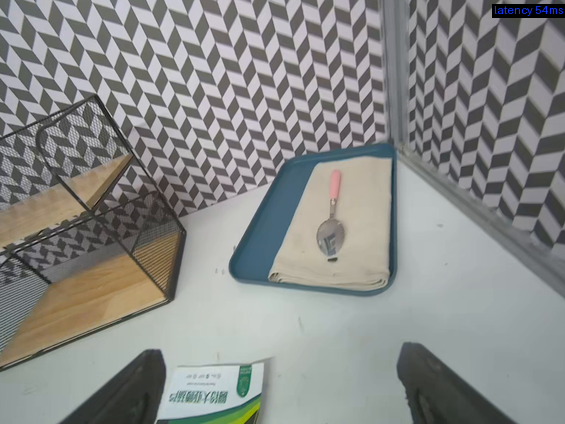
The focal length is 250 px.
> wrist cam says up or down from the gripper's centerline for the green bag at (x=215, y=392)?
down
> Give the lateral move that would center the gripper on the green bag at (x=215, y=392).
left by 0.042 m
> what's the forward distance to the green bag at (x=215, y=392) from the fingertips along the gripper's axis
roughly 0.079 m
